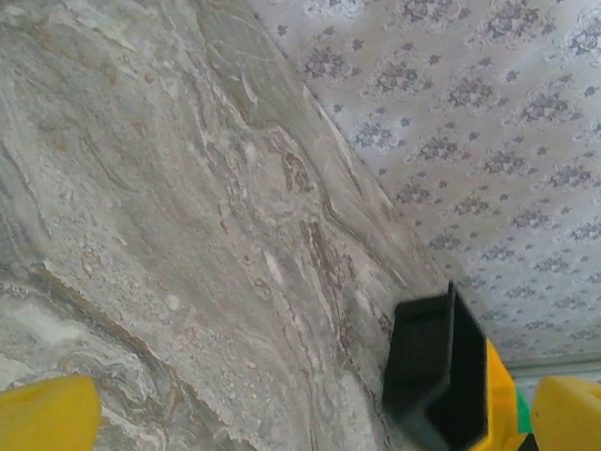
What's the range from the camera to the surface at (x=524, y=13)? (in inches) 17.1
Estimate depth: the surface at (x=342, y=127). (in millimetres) 577
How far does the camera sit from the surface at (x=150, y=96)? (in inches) 13.2
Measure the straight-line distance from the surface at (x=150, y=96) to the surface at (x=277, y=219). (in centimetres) 15.4
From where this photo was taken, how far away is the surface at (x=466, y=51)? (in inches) 18.7
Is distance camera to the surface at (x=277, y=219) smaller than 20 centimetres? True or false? false
